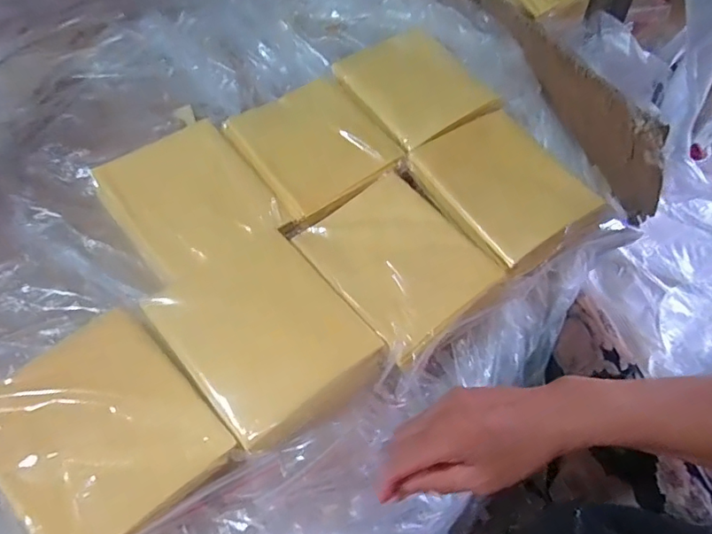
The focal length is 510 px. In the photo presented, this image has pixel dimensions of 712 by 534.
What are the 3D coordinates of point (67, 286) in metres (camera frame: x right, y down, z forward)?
(-0.310, 0.023, 0.599)

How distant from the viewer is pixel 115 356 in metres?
0.51

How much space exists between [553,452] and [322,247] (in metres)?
0.34

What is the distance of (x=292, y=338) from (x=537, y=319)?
27.5 cm

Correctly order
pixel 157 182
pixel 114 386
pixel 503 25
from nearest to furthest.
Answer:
pixel 114 386 → pixel 157 182 → pixel 503 25

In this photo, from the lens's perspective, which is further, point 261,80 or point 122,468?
point 261,80

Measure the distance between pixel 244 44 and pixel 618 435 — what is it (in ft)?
2.29

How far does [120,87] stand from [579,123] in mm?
635

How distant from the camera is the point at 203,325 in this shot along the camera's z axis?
52.9 cm

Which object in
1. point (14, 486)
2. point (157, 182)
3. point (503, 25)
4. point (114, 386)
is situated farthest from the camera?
point (503, 25)

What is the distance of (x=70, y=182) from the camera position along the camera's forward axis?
68.2 centimetres

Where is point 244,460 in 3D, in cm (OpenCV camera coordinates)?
(-9.4, 17.1, 45.6)

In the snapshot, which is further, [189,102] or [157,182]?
[189,102]

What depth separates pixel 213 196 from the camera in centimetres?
62.8

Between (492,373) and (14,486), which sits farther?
(492,373)

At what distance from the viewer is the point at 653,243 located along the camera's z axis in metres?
0.94

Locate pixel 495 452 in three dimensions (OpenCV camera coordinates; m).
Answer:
(0.089, 0.117, 0.309)

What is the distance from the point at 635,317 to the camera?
0.85 meters

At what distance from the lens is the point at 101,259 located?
62.0cm

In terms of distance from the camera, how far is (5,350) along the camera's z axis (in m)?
0.56

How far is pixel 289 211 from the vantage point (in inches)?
24.55

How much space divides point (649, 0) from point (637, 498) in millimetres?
668

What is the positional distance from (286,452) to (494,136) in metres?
0.42
